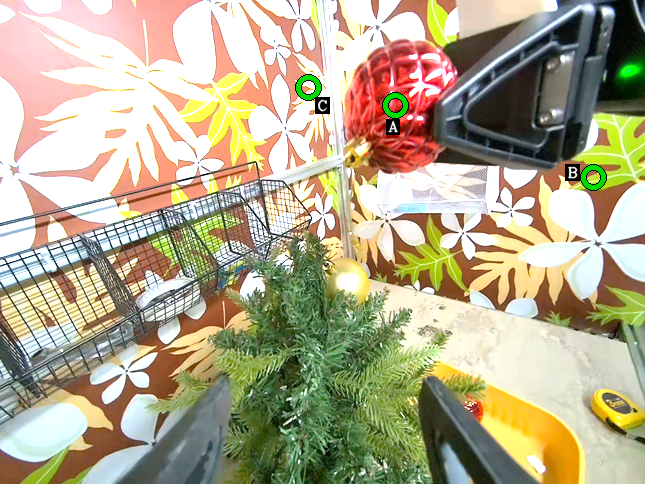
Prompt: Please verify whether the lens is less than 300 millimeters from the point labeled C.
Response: nope

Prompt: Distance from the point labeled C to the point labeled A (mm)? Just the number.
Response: 746

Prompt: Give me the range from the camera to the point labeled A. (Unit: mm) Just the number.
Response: 109

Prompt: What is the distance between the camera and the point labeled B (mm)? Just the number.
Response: 551

